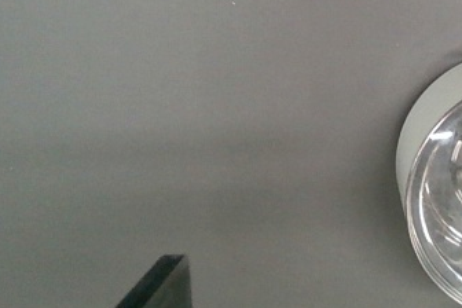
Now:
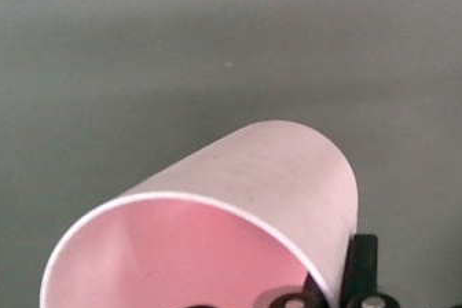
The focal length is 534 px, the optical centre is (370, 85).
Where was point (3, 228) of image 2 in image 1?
[69, 110]
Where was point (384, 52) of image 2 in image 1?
[329, 0]
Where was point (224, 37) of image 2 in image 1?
out of view
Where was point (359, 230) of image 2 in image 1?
[308, 124]
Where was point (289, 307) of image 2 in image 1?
on the gripper
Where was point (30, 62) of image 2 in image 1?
out of view
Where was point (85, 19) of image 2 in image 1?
out of view
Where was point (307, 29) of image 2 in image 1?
out of view
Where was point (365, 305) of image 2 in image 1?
on the gripper
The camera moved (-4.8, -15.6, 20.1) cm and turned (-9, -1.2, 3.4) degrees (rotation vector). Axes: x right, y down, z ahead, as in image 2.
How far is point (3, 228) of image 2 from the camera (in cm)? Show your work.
In image 1: (69, 110)
Lens distortion: too large to triangulate
Depth by eye ≈ 39.9 cm
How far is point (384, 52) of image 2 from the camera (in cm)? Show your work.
In image 1: (329, 0)
Lens distortion: small
Corrected for the turn = (329, 0) rotated by (9, 1.2, -3.4) degrees = (331, -86)
Shift in y = -86 - 52 = -138 px
Pixels from centre = -86 - 85 = -171 px
Depth = (focal length * move down - pixels from centre * move ahead) / shift = (534 * (-15.6) - (-171) * 20.1) / (-138) = (-8330.4 - (-3437.1)) / (-138) = -4893.3 / (-138) = 35.5 cm
